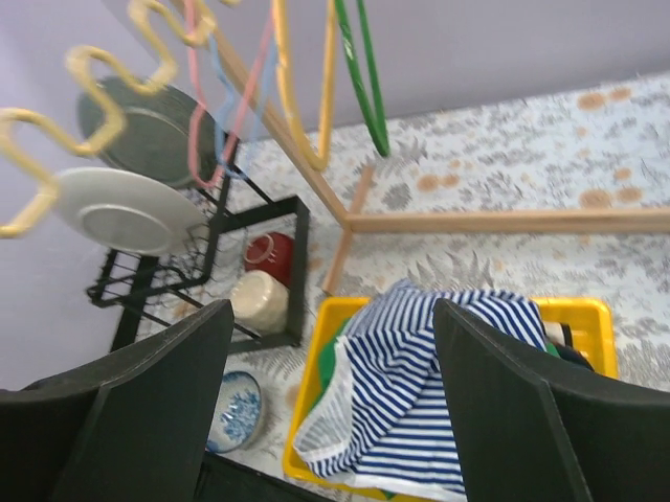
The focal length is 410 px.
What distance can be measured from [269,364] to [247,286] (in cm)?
14.4

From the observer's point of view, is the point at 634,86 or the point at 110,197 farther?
the point at 634,86

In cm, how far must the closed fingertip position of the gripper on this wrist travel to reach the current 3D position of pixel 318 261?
60.8

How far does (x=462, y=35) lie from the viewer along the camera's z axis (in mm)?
698

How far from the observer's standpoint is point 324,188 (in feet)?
2.184

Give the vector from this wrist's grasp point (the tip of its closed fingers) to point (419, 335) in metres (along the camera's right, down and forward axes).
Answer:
(0.086, 0.061, 0.266)

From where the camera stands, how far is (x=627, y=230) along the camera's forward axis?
0.533m

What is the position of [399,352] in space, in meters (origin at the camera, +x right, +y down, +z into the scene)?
(0.066, 0.101, 0.427)

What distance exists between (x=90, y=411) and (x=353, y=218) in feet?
2.185

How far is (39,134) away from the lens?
0.779 metres

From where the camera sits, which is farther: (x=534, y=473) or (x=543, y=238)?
(x=543, y=238)

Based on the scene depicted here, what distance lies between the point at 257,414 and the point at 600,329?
0.483 meters

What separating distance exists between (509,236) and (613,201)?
0.475 ft

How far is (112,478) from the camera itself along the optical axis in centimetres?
7.2

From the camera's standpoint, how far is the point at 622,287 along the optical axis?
0.507 metres

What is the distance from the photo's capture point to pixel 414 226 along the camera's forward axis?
67.7cm

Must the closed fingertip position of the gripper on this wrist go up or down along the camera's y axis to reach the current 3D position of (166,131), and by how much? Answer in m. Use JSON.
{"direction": "up", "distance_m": 0.193}

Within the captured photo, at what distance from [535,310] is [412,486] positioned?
0.209 meters

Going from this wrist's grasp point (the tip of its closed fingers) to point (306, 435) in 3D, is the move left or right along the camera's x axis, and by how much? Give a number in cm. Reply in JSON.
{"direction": "left", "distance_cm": 3.4}

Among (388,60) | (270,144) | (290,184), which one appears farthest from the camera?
(270,144)

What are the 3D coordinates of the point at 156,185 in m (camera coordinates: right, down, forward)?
(-0.209, -0.082, 0.478)

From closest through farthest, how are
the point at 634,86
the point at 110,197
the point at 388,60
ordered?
1. the point at 110,197
2. the point at 634,86
3. the point at 388,60

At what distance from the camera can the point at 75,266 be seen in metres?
0.849

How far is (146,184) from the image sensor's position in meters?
0.473

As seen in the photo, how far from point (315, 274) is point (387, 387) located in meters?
0.348

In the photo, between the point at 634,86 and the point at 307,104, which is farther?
the point at 307,104

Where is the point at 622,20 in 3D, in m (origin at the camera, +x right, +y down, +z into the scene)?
(0.426, -0.350, 0.605)
